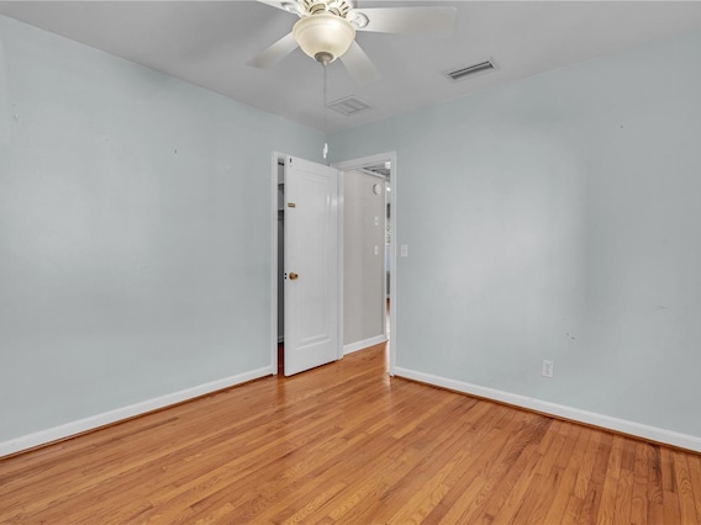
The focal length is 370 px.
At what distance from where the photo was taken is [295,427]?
2.61 meters

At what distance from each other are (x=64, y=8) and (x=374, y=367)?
144 inches

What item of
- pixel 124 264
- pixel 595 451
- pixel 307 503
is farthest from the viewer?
pixel 124 264

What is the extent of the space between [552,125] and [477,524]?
105 inches

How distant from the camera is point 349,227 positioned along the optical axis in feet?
14.9

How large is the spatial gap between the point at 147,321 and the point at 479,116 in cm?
315

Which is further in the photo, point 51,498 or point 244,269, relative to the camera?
point 244,269

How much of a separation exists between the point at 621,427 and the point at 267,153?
11.9 ft

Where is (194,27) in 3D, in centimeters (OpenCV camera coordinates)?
(-96, -145, 231)

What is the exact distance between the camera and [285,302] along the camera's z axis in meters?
3.71

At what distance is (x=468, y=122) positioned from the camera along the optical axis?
324 centimetres

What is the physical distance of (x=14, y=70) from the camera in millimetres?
2274

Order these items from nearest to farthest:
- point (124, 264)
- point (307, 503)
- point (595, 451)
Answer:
point (307, 503) < point (595, 451) < point (124, 264)

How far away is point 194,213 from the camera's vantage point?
3128 mm

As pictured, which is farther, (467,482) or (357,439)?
(357,439)

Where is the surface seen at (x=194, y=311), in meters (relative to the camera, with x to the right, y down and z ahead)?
(-1.30, 0.41, 3.13)

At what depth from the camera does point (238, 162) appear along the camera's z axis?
3442mm

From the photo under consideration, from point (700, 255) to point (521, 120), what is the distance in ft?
4.96

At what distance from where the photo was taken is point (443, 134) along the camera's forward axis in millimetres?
3391

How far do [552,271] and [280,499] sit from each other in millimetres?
2365

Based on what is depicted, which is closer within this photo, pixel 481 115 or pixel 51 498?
pixel 51 498

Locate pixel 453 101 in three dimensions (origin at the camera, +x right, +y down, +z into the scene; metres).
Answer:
(0.92, -1.44, 3.33)

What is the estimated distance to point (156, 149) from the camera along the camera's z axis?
9.50 ft
